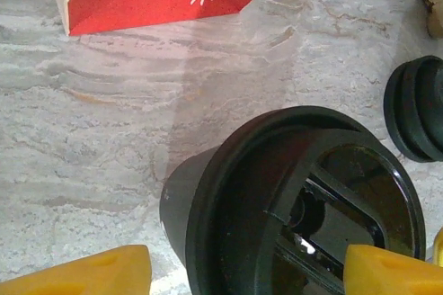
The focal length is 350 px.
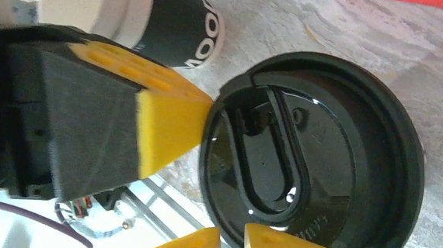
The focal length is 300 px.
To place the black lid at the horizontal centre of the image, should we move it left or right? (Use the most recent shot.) left
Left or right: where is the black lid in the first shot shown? right
